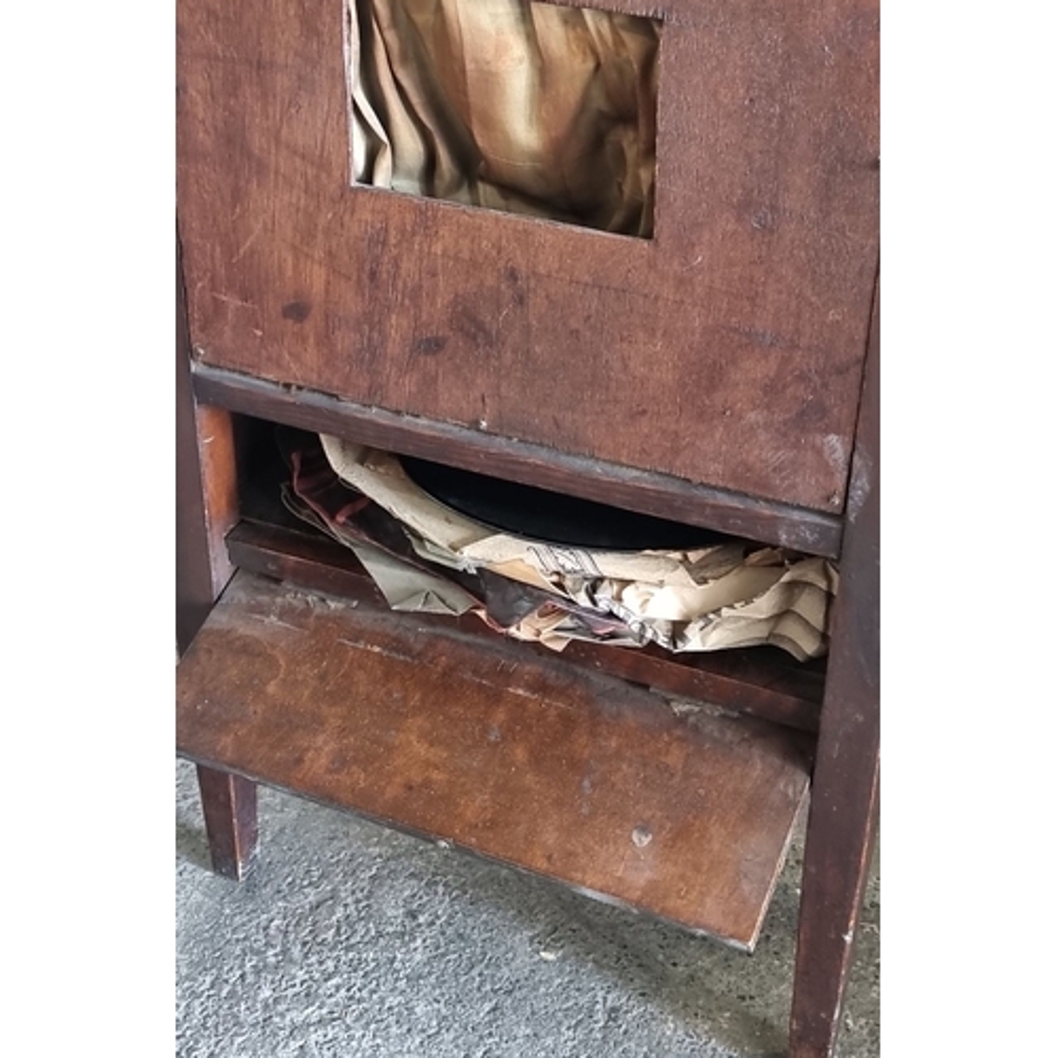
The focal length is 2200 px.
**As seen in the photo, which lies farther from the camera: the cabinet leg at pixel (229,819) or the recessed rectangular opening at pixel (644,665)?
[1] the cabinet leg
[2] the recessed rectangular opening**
[1]

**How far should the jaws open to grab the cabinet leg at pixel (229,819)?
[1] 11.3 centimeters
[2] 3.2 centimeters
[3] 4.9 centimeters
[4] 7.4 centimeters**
[2]

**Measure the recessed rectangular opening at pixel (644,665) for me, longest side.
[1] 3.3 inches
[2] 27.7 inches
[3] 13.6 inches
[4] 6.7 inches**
[3]

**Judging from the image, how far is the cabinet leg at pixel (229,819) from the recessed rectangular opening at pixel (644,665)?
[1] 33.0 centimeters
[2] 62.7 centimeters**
[1]

